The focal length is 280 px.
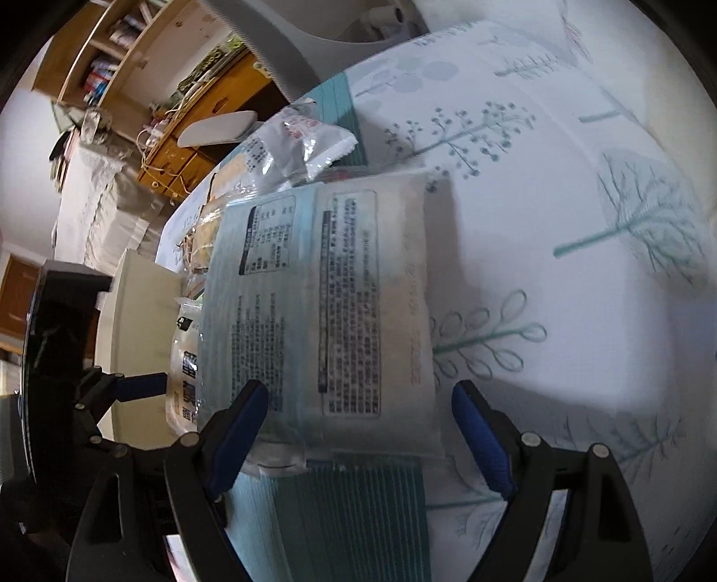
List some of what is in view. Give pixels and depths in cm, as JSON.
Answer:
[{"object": "pale blue packet", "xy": [323, 314], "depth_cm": 11.7}]

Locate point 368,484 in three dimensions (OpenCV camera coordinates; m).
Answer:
(0.004, 0.096, 0.127)

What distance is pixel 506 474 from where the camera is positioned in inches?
2.36

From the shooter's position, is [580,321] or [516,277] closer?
[580,321]

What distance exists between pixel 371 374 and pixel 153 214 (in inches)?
58.94

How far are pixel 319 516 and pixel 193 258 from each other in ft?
0.77

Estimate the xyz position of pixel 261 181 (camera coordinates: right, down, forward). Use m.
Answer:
(-0.068, -0.087, 0.164)

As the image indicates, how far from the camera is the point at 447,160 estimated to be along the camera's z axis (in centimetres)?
14.9

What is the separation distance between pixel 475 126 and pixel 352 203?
11.0 cm

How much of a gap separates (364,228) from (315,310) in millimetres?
44

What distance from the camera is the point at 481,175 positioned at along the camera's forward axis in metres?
0.14

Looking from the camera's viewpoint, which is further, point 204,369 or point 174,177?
point 174,177

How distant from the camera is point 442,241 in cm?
14.0

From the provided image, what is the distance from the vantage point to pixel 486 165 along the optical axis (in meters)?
0.14

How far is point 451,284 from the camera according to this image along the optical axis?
133 mm

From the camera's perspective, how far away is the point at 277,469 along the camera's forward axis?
0.519 feet

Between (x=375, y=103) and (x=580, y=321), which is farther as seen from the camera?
(x=375, y=103)

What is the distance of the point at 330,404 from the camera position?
0.356 feet
